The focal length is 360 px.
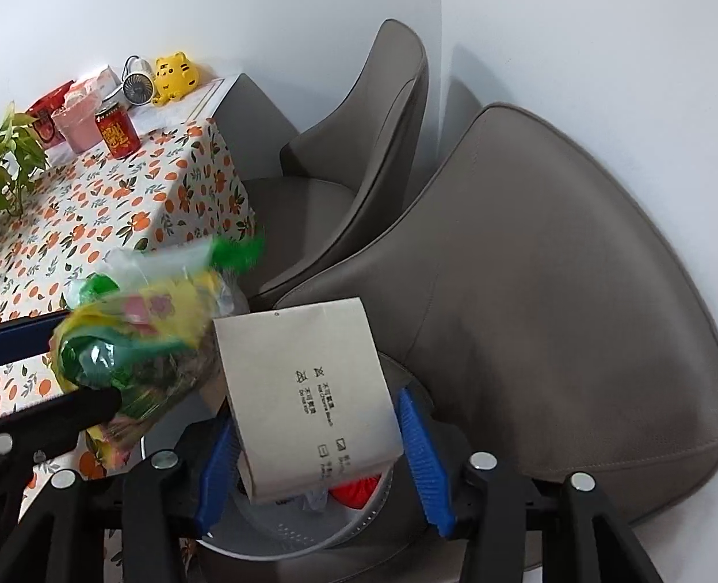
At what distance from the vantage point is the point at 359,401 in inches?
4.15

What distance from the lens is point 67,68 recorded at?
603 millimetres

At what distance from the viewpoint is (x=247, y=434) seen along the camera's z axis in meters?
0.089

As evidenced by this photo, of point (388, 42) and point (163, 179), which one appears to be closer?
point (163, 179)

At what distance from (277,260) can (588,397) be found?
633mm

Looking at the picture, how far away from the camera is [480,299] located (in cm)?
35.2

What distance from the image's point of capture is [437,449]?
0.082 meters

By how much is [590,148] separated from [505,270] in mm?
161

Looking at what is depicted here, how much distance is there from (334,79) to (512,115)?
26.16 inches

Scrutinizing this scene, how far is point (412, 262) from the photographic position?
1.445 ft

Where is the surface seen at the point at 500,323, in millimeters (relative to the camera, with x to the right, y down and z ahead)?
(139, 30, 327)

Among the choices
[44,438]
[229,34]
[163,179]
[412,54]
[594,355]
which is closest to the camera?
[44,438]

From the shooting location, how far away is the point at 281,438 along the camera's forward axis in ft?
0.302

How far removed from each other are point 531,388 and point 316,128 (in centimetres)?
73.9

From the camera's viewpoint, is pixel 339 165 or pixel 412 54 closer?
pixel 412 54

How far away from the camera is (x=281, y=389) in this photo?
0.095 metres

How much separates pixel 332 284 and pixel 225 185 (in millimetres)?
325

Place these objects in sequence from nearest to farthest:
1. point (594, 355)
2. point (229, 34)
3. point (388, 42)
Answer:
point (594, 355) < point (388, 42) < point (229, 34)

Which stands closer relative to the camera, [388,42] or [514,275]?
[514,275]

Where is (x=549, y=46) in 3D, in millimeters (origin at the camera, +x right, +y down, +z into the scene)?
(231, -285, 295)

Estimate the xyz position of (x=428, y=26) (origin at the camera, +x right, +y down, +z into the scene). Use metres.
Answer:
(0.188, -0.642, 0.673)

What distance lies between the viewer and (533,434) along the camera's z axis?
279 millimetres

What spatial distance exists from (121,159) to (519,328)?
2.310 ft
